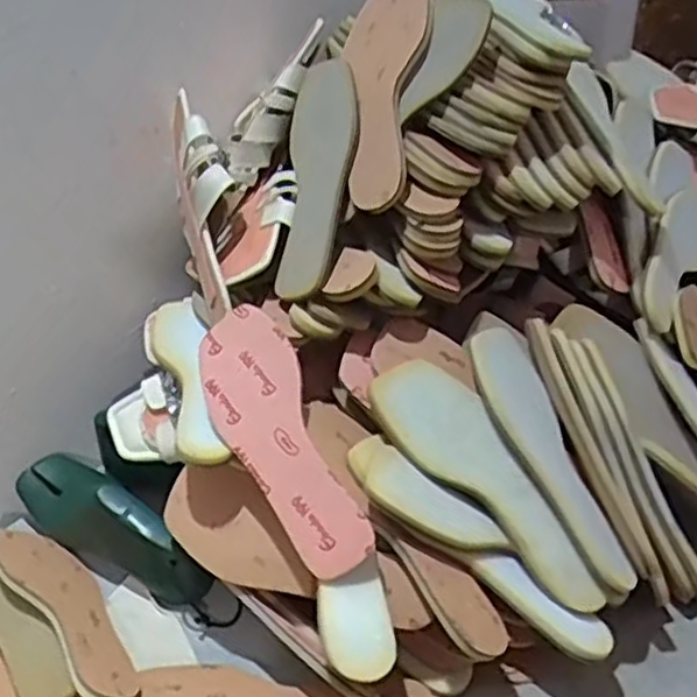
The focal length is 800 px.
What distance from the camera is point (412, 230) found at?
2.223 ft

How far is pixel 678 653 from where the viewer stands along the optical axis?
0.64 m

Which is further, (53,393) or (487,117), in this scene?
(53,393)

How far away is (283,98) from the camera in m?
0.75

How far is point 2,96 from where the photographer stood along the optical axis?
0.66 metres

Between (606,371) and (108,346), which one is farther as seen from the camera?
(108,346)

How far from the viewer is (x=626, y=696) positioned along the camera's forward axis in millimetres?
617

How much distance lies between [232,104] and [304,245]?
0.22m

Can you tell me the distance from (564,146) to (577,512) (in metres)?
0.32

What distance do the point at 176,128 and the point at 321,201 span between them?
0.634 ft

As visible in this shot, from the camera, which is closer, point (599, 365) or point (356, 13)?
point (599, 365)

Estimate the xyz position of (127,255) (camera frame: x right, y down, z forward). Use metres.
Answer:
(-0.227, -0.095, 0.815)

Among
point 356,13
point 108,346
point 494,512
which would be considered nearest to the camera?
point 494,512

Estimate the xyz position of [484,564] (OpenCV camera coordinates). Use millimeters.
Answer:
(105, 167, 614)

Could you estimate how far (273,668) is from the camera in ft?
2.18

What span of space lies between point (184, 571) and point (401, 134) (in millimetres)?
423

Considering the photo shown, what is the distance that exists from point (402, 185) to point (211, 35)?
9.78 inches

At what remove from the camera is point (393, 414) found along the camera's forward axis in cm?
64.1

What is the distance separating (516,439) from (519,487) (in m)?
0.04

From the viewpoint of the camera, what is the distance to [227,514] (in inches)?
25.80

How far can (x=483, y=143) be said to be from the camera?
2.221ft

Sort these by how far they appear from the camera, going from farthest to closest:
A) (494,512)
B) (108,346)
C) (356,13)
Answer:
(108,346)
(356,13)
(494,512)

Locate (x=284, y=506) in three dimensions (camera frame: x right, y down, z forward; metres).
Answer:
(-0.048, 0.120, 0.602)
